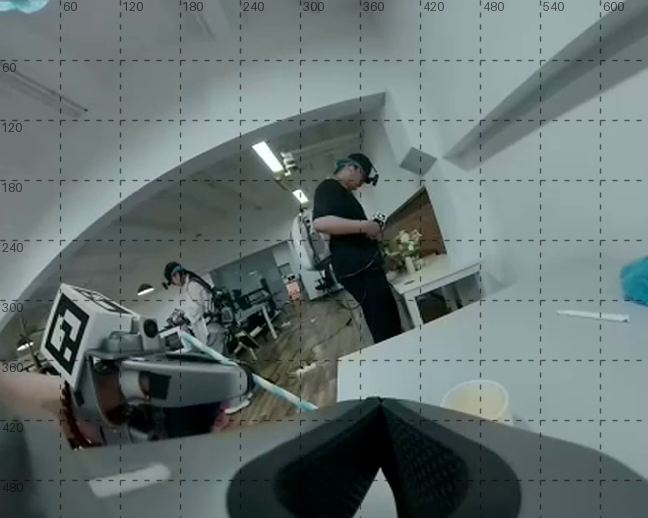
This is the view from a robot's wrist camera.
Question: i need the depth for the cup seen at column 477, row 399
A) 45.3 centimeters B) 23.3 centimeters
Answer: B)

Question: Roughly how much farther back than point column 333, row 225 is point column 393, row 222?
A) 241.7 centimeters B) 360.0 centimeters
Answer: A)

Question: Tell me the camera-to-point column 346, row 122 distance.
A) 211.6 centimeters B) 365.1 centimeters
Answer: B)

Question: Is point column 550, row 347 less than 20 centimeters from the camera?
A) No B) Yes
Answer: A)

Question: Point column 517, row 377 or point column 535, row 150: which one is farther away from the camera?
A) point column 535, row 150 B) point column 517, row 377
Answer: A)

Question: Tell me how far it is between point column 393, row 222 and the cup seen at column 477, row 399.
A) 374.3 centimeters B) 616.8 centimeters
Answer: A)

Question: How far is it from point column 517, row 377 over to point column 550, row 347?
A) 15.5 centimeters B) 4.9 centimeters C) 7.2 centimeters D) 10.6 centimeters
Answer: D)

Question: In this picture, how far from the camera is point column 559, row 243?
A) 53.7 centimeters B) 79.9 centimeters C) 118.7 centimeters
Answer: B)

